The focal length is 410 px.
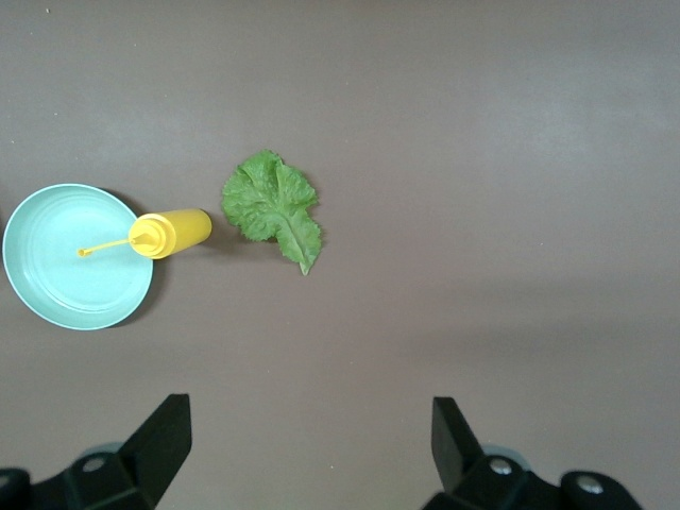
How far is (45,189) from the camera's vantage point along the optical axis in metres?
0.526

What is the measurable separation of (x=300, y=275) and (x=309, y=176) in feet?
0.446

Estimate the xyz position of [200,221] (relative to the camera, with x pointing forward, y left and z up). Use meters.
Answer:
(0.516, 0.179, 0.045)

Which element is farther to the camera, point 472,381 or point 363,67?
point 472,381

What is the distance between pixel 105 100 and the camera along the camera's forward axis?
534 mm

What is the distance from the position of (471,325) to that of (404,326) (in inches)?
3.75

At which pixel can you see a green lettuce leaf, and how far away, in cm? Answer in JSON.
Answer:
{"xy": [274, 207], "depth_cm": 54.6}

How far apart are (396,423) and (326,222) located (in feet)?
1.030

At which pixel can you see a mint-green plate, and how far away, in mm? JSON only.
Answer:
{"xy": [64, 276], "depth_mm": 567}

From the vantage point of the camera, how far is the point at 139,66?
0.528 metres

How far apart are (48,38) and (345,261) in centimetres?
47.9

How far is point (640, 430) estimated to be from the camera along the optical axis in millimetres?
609

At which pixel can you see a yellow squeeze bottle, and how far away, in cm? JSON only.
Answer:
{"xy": [175, 233], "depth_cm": 43.1}

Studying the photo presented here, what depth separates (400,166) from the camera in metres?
0.549

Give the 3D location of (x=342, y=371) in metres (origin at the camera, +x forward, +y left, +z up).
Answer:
(0.594, 0.000, -0.165)

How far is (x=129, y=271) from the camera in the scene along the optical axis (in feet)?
1.854

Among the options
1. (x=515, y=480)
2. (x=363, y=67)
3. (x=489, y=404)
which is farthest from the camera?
(x=489, y=404)

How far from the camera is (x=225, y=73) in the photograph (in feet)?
1.737

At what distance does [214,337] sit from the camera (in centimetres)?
58.7

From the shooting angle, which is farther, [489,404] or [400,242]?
[489,404]
